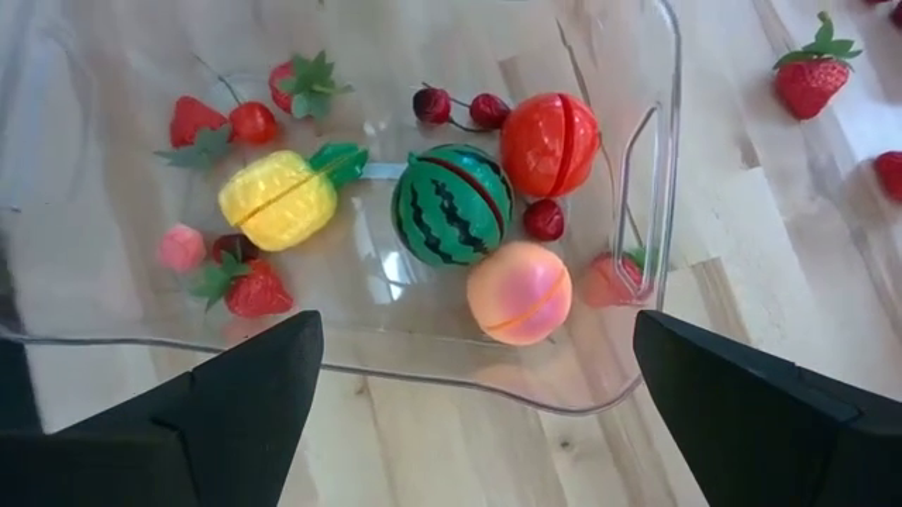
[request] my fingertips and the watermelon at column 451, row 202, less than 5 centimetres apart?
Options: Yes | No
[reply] No
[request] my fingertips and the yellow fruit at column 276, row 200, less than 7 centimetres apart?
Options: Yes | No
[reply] No
